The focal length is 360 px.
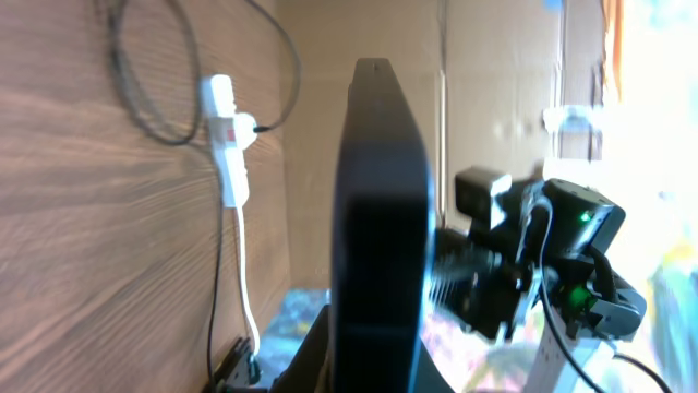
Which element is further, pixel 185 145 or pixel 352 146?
pixel 185 145

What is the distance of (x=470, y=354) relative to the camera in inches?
40.95

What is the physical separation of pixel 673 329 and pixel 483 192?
1.171m

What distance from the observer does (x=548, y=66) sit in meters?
0.934

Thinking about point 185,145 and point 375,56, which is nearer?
point 185,145

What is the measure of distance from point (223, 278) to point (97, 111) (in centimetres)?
32.8

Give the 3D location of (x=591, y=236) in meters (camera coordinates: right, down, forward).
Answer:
(0.227, 0.037, 0.330)

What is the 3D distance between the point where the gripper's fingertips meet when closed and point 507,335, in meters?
0.239

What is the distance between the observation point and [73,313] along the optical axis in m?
0.281

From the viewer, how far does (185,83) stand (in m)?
0.466

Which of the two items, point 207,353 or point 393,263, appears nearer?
point 393,263

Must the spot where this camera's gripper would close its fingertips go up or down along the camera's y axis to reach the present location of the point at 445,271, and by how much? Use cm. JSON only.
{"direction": "down", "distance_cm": 2.5}

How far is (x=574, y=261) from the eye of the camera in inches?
13.51

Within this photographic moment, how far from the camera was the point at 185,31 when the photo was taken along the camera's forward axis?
0.470 meters

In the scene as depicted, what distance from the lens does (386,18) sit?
0.938m

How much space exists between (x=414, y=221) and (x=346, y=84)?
97.3 centimetres

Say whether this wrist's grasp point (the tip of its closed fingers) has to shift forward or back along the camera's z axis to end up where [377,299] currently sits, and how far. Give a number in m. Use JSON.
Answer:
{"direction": "back", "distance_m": 0.046}

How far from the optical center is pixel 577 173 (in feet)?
3.172

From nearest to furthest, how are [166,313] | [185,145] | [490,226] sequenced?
1. [490,226]
2. [166,313]
3. [185,145]

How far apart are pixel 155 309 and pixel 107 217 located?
12.4 centimetres

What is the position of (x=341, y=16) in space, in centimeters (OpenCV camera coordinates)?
(-2.2, -48.1, 94.3)

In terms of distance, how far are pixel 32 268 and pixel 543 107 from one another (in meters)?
1.064

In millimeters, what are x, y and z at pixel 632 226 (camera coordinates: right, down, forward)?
(789, 83, 981)

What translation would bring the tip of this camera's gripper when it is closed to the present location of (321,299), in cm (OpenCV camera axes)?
(-8.5, 27.2, 96.1)

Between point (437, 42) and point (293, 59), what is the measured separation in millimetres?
390

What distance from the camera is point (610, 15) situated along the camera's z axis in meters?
0.909

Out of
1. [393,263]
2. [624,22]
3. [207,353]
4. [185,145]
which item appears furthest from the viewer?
[624,22]
